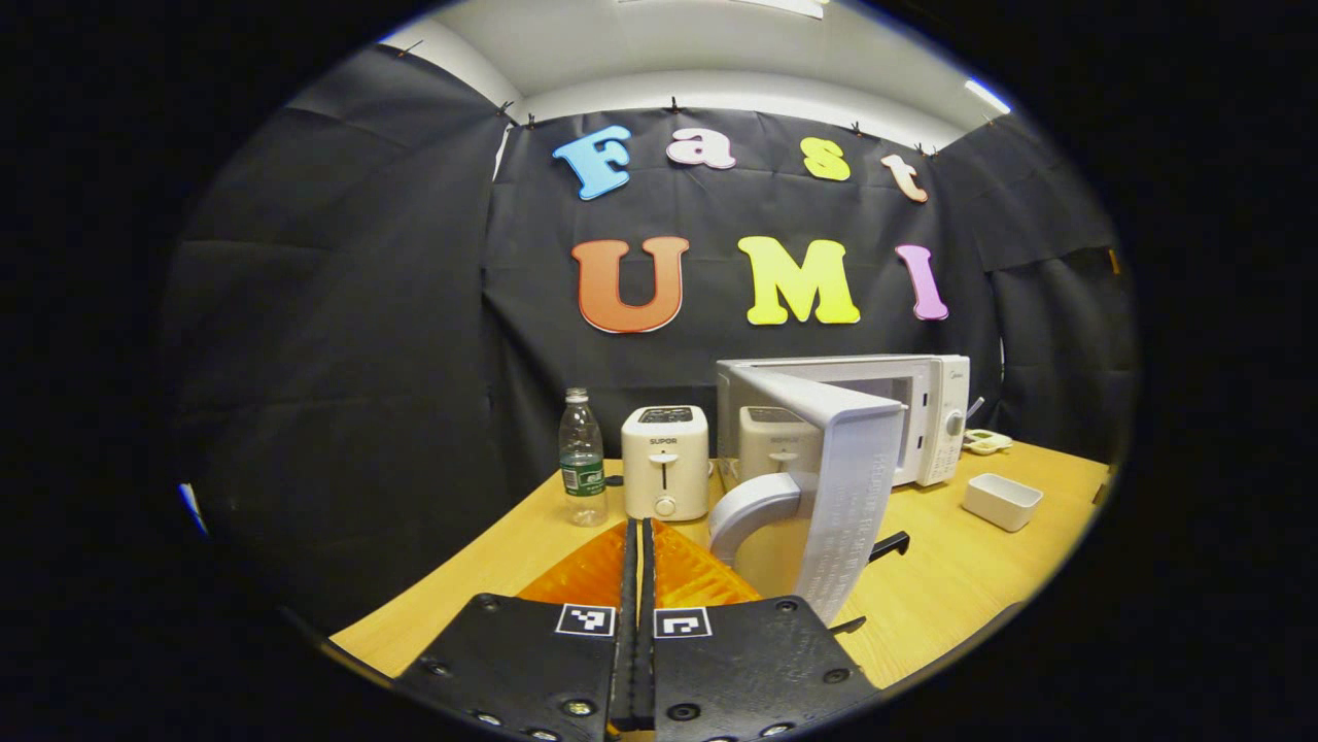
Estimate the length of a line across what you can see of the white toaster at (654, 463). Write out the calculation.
Physical size: about 11.5 cm
Edges: (623, 464), (708, 462)
Size in the image = sqrt((708 - 623)^2 + (464 - 462)^2) = 85 px
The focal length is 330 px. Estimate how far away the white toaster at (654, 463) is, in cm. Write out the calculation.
Distance = focal length * physical size / size in the image = 330 * 11.5 / 85 = 44.6 cm
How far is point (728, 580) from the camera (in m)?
0.08
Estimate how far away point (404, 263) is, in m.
0.56
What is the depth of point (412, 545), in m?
0.54
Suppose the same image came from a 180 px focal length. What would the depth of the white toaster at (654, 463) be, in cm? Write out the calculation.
Distance = focal length * physical size / size in the image = 180 * 11.5 / 85 = 24.4 cm
